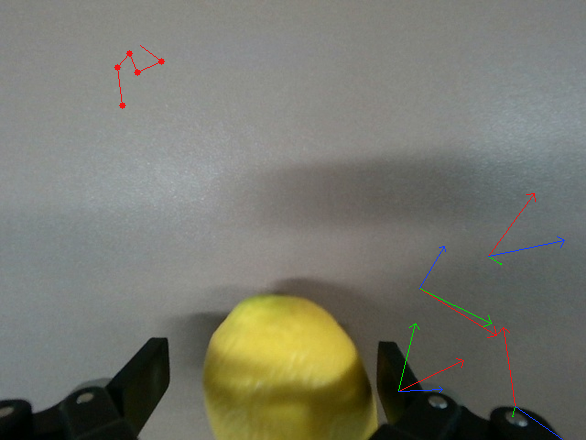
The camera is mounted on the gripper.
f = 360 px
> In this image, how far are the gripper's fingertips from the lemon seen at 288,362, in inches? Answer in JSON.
{"answer_in": 1.6}
